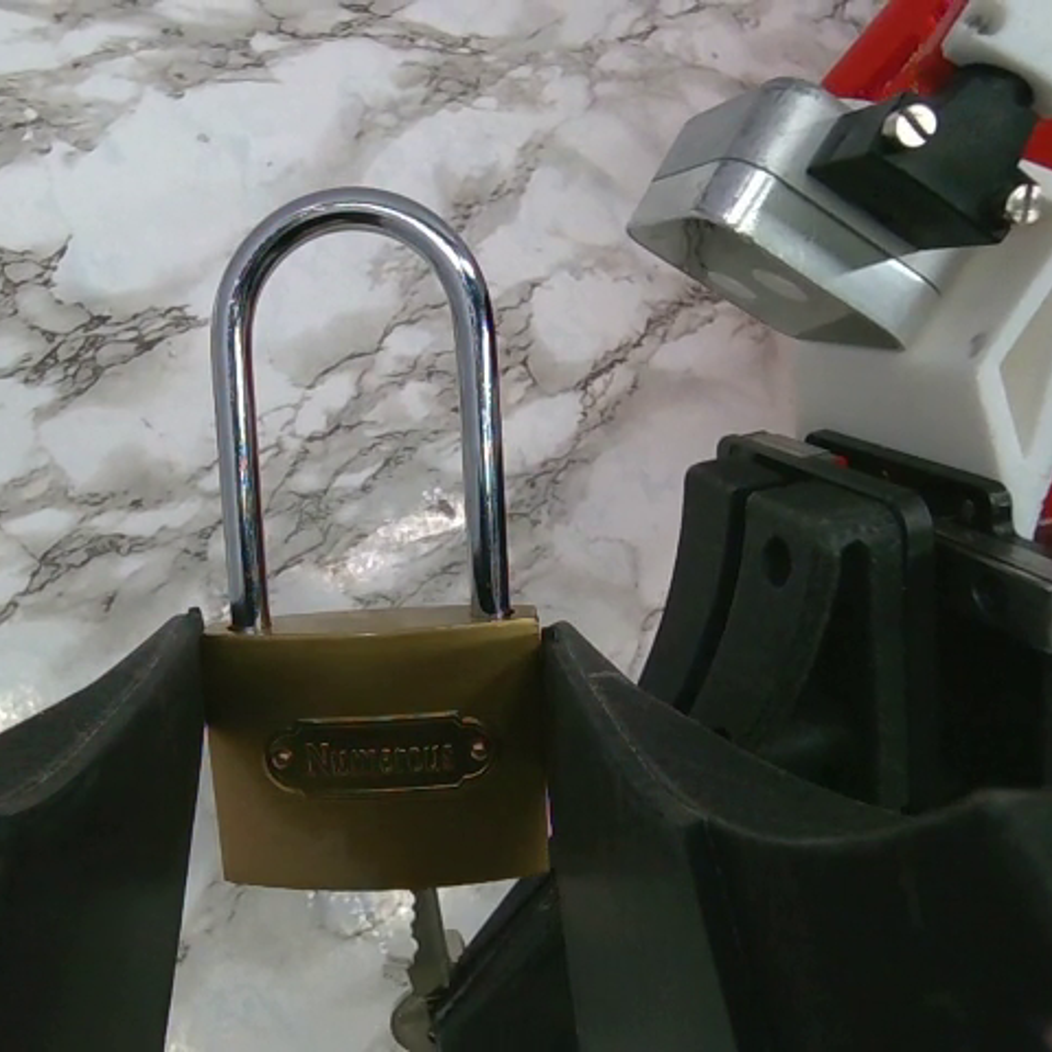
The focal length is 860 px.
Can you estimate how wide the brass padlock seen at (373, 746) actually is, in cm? around 4.4 centimetres
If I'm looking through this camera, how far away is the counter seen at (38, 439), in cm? around 29.9 centimetres
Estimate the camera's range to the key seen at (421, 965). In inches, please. around 6.3 inches
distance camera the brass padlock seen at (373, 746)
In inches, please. around 5.4 inches
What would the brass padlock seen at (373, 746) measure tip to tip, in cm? around 11.0 centimetres
